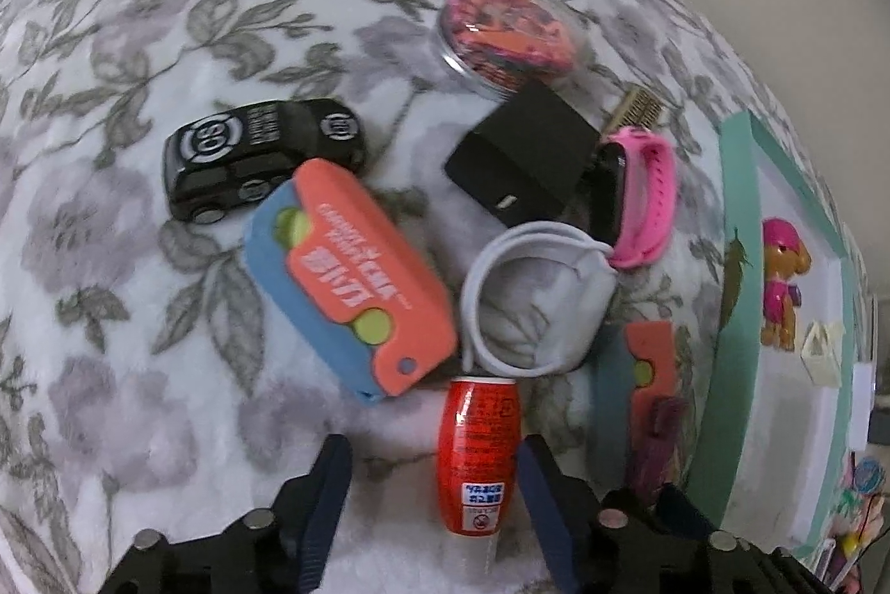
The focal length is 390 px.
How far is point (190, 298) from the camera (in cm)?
11.8
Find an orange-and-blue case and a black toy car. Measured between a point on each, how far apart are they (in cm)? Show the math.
Orange-and-blue case: at (356, 282), depth ≈ 10.7 cm
Black toy car: at (260, 157), depth ≈ 10.3 cm
Difference in the image plane ≈ 5.1 cm
Depth difference = 10.7 - 10.3 = 0.4 cm
Distance = sqrt(difference in the image plane^2 + depth difference^2) = sqrt(5.1^2 + 0.4^2) = 5.1 cm
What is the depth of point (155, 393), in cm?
11.3
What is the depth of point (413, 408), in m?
0.14
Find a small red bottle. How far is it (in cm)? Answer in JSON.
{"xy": [479, 456], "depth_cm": 11.7}
